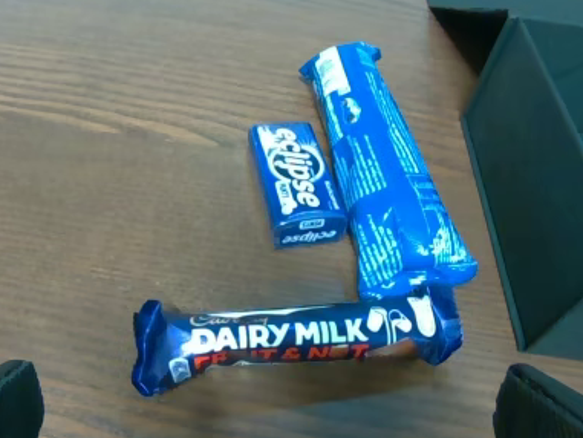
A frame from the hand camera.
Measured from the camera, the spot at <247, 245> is 265 mm away.
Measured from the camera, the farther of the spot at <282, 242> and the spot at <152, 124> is the spot at <152, 124>.
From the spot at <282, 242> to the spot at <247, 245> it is 19 mm.
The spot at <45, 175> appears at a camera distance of 277 mm.
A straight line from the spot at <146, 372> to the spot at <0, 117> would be 208 mm long.
